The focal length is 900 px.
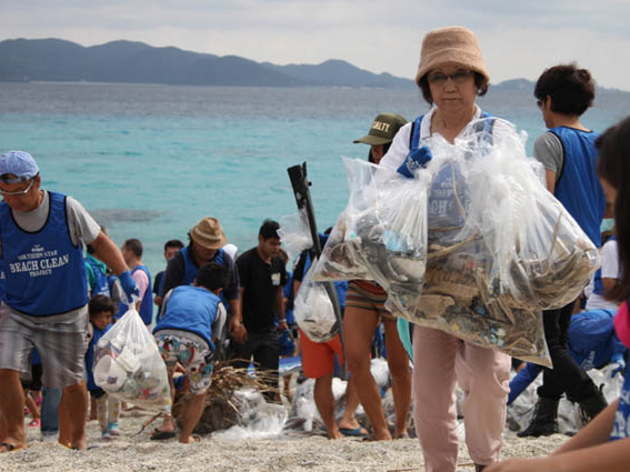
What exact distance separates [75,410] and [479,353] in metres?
3.48

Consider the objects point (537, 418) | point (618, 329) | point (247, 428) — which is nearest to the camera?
point (618, 329)

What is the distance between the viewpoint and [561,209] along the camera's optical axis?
326 cm

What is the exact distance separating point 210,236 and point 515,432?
3.12m

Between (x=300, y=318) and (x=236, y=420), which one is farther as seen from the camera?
(x=236, y=420)

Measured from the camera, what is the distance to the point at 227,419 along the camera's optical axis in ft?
24.5

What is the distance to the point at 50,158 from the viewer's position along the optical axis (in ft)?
160

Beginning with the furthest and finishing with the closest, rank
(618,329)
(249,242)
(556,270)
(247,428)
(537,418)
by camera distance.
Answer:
(249,242) → (247,428) → (537,418) → (556,270) → (618,329)

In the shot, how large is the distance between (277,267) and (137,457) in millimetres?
4120

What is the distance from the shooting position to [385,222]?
330 centimetres

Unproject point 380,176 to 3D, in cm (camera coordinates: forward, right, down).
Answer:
(353, 26, -24)

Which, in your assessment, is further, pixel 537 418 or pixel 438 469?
pixel 537 418

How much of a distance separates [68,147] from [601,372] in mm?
51299

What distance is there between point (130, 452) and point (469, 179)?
2780mm

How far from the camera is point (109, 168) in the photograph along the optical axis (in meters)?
43.6

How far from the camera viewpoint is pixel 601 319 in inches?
237

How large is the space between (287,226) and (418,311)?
1.24 meters

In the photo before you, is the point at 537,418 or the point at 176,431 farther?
the point at 176,431

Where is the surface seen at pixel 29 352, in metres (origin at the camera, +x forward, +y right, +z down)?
(5.99, -1.85, 0.76)

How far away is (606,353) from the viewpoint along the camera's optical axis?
6171 mm

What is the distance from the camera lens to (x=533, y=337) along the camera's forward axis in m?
3.38

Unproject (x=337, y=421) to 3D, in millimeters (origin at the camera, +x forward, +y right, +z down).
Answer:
(7324, 183, 1508)

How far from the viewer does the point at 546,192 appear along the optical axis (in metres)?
3.32
